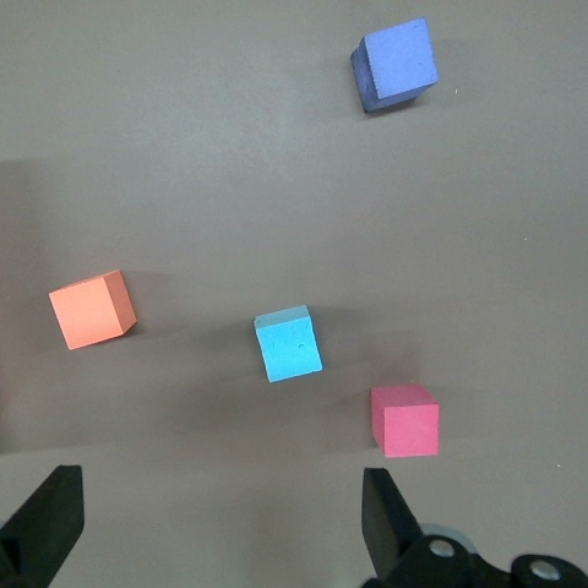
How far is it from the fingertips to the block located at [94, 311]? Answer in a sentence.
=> The gap between the jaw tips and the block located at [94, 311] is about 35.4 cm.
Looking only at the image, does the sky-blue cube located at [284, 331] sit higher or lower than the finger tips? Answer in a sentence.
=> In the image, the sky-blue cube located at [284, 331] appears higher than the finger tips.
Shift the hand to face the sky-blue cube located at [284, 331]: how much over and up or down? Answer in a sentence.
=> To line the gripper up with the sky-blue cube located at [284, 331], it should move 4.0 cm right and 0.1 cm up.
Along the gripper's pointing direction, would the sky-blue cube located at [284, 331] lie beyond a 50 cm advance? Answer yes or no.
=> No.
